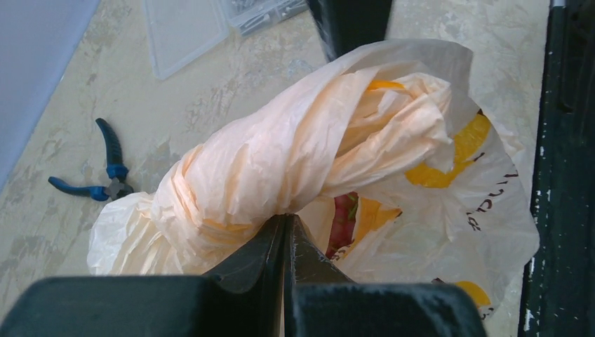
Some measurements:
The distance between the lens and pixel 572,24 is 319mm.
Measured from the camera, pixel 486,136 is 125mm away.
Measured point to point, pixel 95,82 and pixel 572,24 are 651mm apart.
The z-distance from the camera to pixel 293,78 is 396mm.
